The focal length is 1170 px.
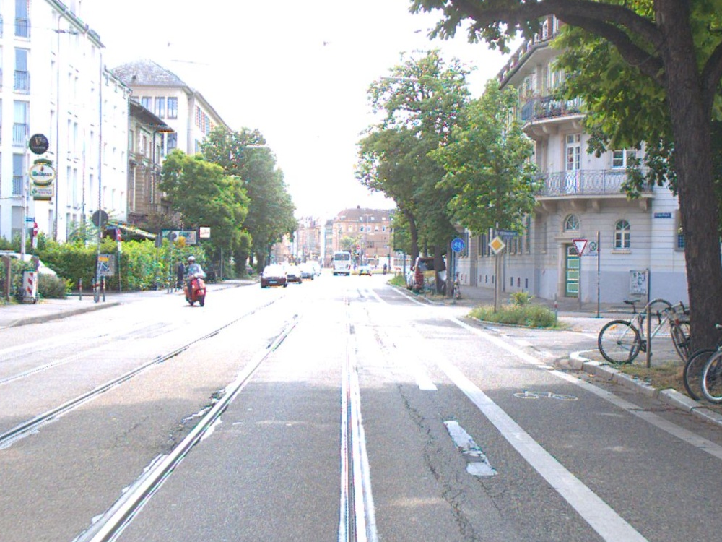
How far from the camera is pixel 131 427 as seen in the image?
10.9 metres

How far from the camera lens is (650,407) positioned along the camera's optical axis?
13.5m

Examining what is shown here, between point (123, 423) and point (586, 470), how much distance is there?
4608mm

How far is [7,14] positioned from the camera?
2445 inches

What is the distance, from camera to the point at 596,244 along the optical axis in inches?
1898

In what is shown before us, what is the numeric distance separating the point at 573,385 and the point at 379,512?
8.91m

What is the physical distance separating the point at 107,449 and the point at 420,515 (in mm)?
3389

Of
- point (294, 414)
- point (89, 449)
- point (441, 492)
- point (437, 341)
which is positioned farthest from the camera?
point (437, 341)

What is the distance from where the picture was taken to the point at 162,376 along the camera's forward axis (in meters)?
15.9

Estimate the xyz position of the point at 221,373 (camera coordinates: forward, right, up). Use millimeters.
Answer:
(16483, -1974, -1375)

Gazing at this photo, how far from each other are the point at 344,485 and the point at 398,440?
2183 mm

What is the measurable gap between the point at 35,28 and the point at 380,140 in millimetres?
19756

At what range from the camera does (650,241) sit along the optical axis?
49449 mm

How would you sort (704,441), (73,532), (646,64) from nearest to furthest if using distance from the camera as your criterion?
(73,532)
(704,441)
(646,64)

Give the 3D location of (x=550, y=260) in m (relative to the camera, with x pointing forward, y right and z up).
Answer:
(53.04, 8.64, 0.45)

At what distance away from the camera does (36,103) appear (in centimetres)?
6306

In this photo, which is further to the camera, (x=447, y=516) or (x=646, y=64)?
(x=646, y=64)

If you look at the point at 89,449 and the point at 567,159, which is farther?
the point at 567,159

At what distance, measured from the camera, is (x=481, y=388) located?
1490cm

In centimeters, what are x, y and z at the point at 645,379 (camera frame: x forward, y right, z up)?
(1592, 389, -141)

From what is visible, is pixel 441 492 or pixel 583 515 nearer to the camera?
pixel 583 515

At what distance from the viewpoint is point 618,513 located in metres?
7.38

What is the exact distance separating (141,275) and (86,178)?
55.2ft
